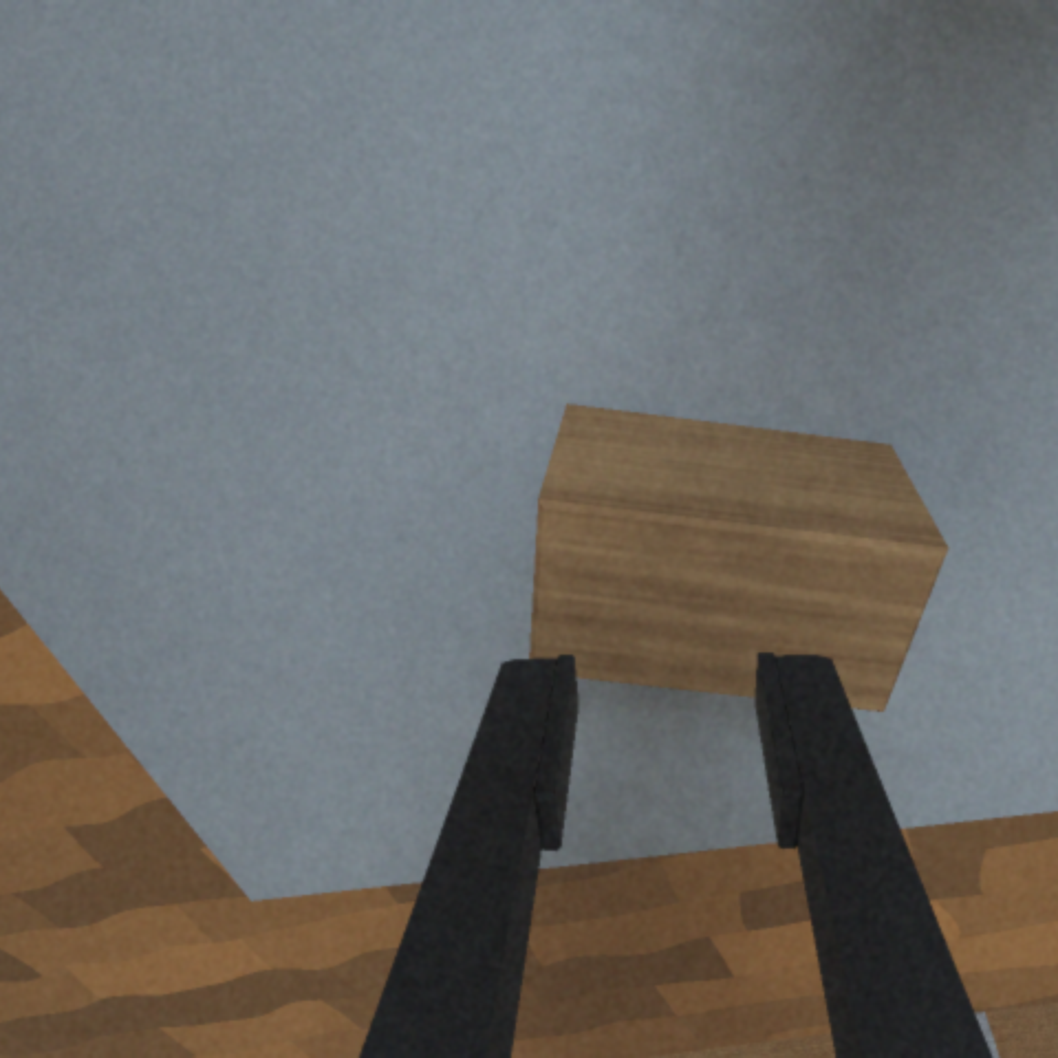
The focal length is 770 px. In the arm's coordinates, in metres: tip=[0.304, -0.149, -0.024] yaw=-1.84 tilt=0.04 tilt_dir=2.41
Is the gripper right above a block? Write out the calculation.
Block: pixel (726, 554)
Spot straight below the gripper: (667, 534)
Error right in the image ≈ 0.009 m
Error up in the image ≈ -0.004 m
Image right, in the arm's axes = (cos(yaw), sin(yaw)) = (cos(-1.84), sin(-1.84)) = (-0.266, -0.964)
Image up, in the arm's axes = (-sin(yaw), cos(yaw)) = (0.964, -0.266)
Move = error right × image right + error up × image up = 0.009 × (-0.266, -0.964) + (-0.004) × (0.964, -0.266) = (-0.006, -0.008) m
Goal = tip + move = (0.304, -0.149) + (-0.006, -0.008) = (0.298, -0.157) m
Distance to move = √((-0.006)² + (-0.008)²) = 0.010 m
Lined up (within 0.02 m)? 0.010 < 0.02, so yes
